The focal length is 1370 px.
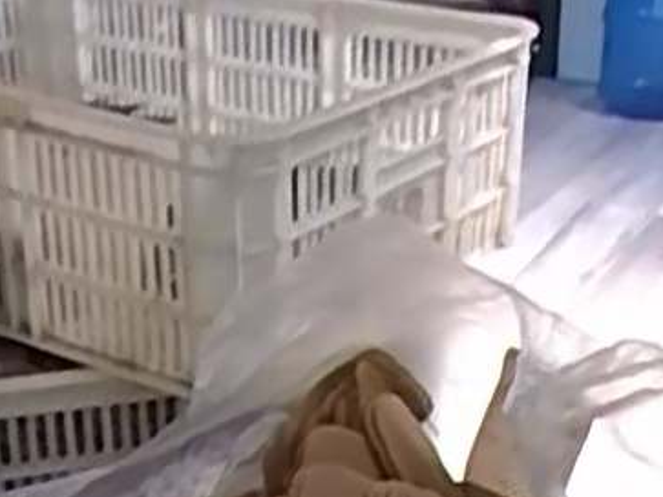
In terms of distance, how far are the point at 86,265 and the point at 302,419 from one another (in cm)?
24.4

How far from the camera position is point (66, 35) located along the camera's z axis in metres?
1.635

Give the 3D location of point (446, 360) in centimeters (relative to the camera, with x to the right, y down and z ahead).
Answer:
(8.2, 8.0, 97.7)

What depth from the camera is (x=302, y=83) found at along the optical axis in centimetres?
145.6

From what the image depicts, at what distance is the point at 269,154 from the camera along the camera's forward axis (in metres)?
0.917

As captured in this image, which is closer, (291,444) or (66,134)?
(291,444)

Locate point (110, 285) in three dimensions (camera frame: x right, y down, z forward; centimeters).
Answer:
(-16.8, 2.8, 103.9)

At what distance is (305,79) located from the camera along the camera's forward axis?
57.25 inches

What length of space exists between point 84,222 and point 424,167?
305 millimetres

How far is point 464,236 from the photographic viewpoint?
1.368 m

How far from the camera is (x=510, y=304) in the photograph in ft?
2.680

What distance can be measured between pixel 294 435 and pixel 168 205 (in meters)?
0.192

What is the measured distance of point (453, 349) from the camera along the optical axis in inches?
37.72

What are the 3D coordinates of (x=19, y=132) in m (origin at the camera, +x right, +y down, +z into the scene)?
(-0.235, -0.087, 1.032)

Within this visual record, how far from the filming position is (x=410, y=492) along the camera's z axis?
0.812 metres

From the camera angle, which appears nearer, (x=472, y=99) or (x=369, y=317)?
(x=369, y=317)

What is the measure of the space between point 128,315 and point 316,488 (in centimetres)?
29.3

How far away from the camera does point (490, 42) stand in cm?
127.8

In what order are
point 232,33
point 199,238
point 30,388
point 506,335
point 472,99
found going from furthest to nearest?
1. point 232,33
2. point 472,99
3. point 30,388
4. point 199,238
5. point 506,335

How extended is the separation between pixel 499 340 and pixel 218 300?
214 mm

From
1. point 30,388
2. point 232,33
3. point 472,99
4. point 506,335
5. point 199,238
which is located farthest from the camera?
point 232,33

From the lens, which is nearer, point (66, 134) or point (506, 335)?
point (506, 335)

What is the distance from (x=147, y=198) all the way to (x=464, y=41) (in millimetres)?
462
